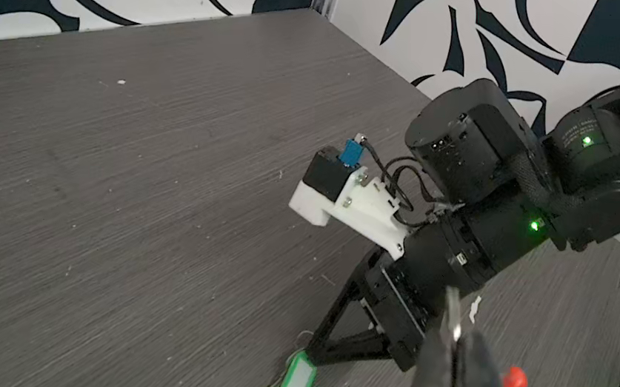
Operator: What's the depth of pixel (399, 204) in this frame?
Robot: approximately 15.6 inches
Operator: Pixel (115, 364) — depth?
Robot: approximately 16.5 inches
Operator: If I'm looking through this camera, how far away is pixel (387, 40)?
Robot: approximately 35.8 inches
Operator: how far past pixel (138, 381) is pixel (535, 27), depth-wise
Robot: approximately 10.9 inches
